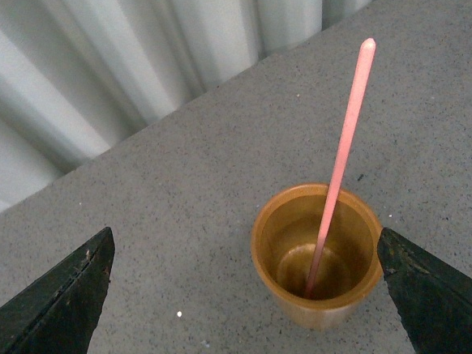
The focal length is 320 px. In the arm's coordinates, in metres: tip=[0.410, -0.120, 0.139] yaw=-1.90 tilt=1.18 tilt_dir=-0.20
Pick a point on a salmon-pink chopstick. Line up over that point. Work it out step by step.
Salmon-pink chopstick: at (366, 54)
Going straight down, the gripper lands at: (299, 343)
Error right in the picture ~ 0.066 m
Error up in the picture ~ 0.105 m
Picture right, in the arm's axes = (cos(yaw), sin(yaw)) = (cos(-1.90), sin(-1.90)) = (-0.323, -0.946)
Picture up, in the arm's axes = (-sin(yaw), cos(yaw)) = (0.946, -0.323)
Move = error right * picture right + error up * picture up = 0.066 * (-0.323, -0.946) + 0.105 * (0.946, -0.323) = (0.078, -0.096) m
New position = tip + move = (0.410, -0.120) + (0.078, -0.096) = (0.488, -0.216) m
Length of the move = sqrt(0.078**2 + (-0.096)**2) = 0.124 m
Lined up to begin with (within 0.02 m)? 0.124 >= 0.02, so no
